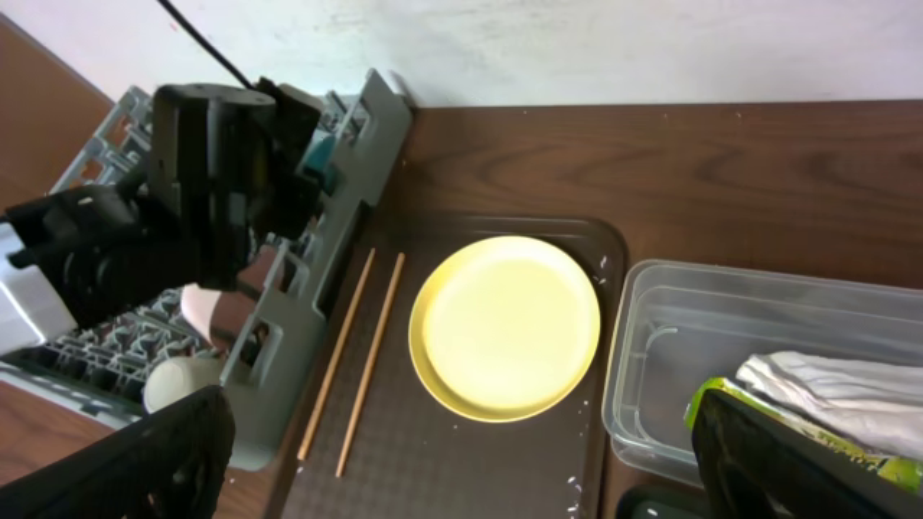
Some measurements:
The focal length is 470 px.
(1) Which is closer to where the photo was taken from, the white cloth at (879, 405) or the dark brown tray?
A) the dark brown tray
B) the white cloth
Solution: B) the white cloth
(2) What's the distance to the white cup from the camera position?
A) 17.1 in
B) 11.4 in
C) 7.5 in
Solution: A) 17.1 in
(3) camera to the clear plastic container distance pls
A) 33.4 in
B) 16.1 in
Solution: B) 16.1 in
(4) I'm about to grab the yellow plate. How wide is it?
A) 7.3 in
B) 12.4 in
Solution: A) 7.3 in
